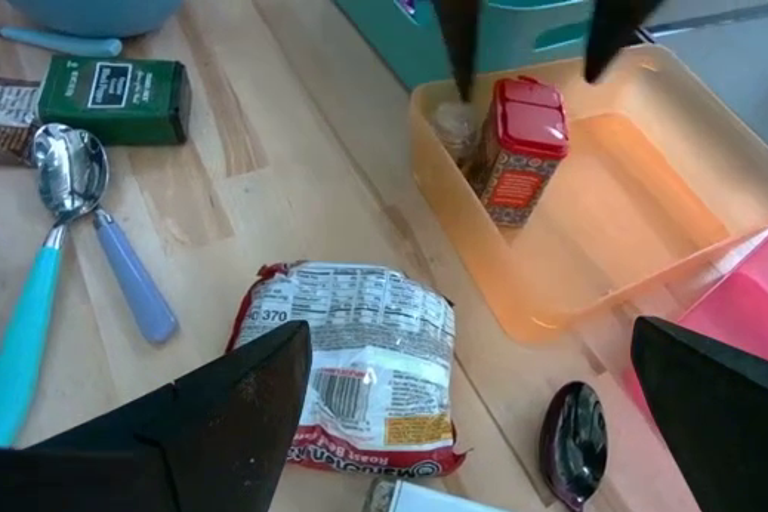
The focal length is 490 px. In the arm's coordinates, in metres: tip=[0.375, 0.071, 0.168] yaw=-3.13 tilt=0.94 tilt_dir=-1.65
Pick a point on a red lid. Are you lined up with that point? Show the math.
Red lid: at (518, 145)
Where the gripper would land if lowered vertically: (420, 469)
Gap right in the image ≈ 0.050 m
Gap up in the image ≈ 0.178 m
Image right, in the arm's axes = (cos(yaw), sin(yaw)) = (cos(-3.13), sin(-3.13)) = (-1.000, -0.012)
Image up, in the arm's axes = (-sin(yaw), cos(yaw)) = (0.012, -1.000)
Move = gap right × image right + gap up × image up = 0.050 × (-1.000, -0.012) + 0.178 × (0.012, -1.000) = (-0.048, -0.179) m
Goal = tip + move = (0.375, 0.071) + (-0.048, -0.179) = (0.327, -0.108) m
Distance to move = √((-0.048)² + (-0.179)²) = 0.185 m
Lined up (within 0.02 m)? 0.185 ≥ 0.02, so no
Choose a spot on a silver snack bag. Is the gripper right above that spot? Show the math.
Silver snack bag: at (345, 369)
Where the gripper would land if lowered vertically: (420, 469)
Gap right in the image ≈ -0.041 m
Gap up in the image ≈ 0.042 m
Image right, in the arm's axes = (cos(yaw), sin(yaw)) = (cos(-3.13), sin(-3.13)) = (-1.000, -0.012)
Image up, in the arm's axes = (-sin(yaw), cos(yaw)) = (0.012, -1.000)
Move = gap right × image right + gap up × image up = -0.041 × (-1.000, -0.012) + 0.042 × (0.012, -1.000) = (0.042, -0.042) m
Goal = tip + move = (0.375, 0.071) + (0.042, -0.042) = (0.417, 0.029) m
Distance to move = √(0.042² + (-0.042)²) = 0.059 m
Lined up (within 0.02 m)? 0.059 ≥ 0.02, so no
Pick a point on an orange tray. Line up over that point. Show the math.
Orange tray: at (663, 222)
Where the gripper would land if lowered vertically: (420, 469)
Gap right in the image ≈ 0.200 m
Gap up in the image ≈ 0.202 m
Image right, in the arm's axes = (cos(yaw), sin(yaw)) = (cos(-3.13), sin(-3.13)) = (-1.000, -0.012)
Image up, in the arm's axes = (-sin(yaw), cos(yaw)) = (0.012, -1.000)
Move = gap right × image right + gap up × image up = 0.200 × (-1.000, -0.012) + 0.202 × (0.012, -1.000) = (-0.198, -0.204) m
Goal = tip + move = (0.375, 0.071) + (-0.198, -0.204) = (0.177, -0.133) m
Distance to move = √((-0.198)² + (-0.204)²) = 0.284 m
Lined up before moving (within 0.02 m)? 0.284 ≥ 0.02, so no
